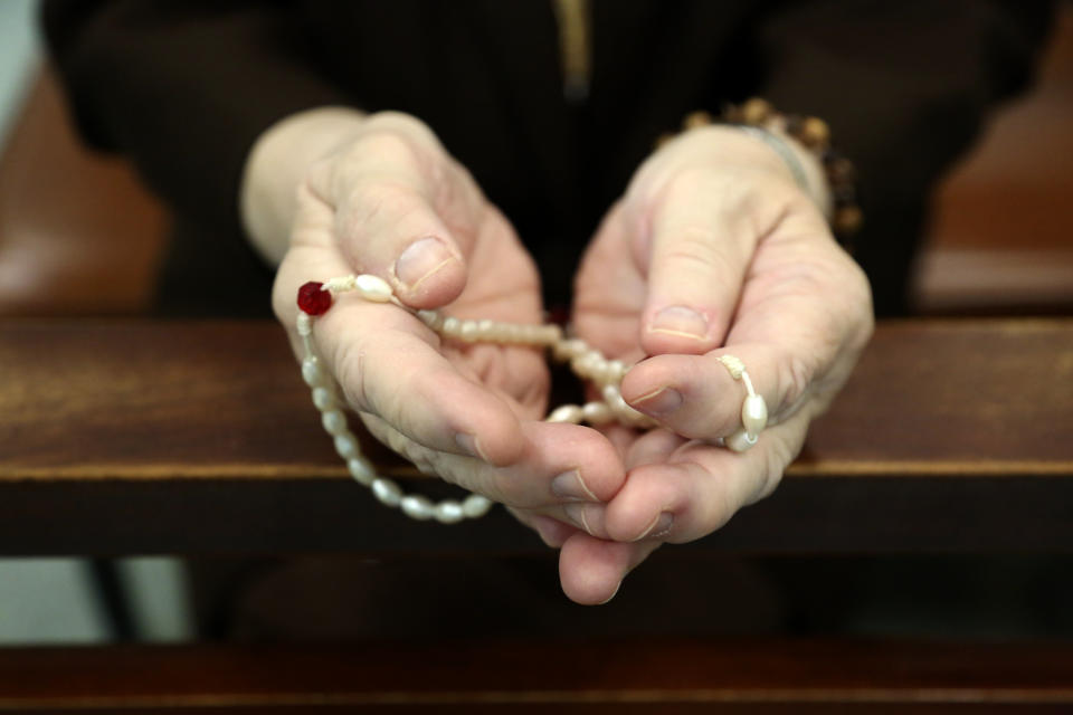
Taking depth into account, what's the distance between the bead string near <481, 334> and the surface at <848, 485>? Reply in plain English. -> A straight line from the bead string near <481, 334> to the surface at <848, 485> would be 13.1 centimeters long.
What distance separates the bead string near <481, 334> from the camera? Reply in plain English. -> The camera is separated from the bead string near <481, 334> by 47.6 centimeters.
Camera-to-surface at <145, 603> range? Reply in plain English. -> Along the camera's viewing axis, the surface at <145, 603> is 71.1 centimeters out.
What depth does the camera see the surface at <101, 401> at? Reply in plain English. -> The surface at <101, 401> is at a depth of 49.3 centimeters.
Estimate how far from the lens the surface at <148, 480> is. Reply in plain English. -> From the viewpoint of this photo, the surface at <148, 480> is 46.2 centimeters away.
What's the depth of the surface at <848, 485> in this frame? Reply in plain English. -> The camera sees the surface at <848, 485> at a depth of 46.8 centimeters.
